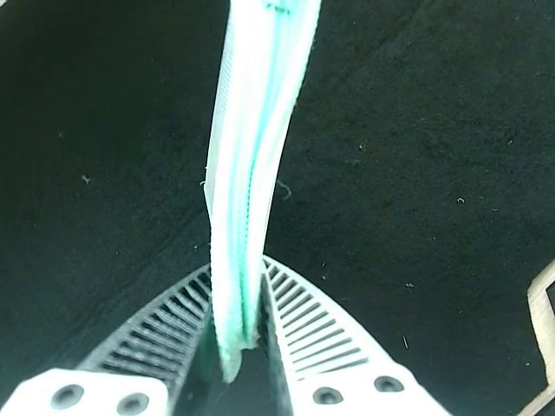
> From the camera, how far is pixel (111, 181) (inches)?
13.4 in.
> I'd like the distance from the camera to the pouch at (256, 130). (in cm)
10.3 cm.
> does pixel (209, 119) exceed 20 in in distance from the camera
No.
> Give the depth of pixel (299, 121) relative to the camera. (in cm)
31.1 cm.
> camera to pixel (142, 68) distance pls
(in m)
0.350 m.
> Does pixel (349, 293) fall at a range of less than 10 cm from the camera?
No.
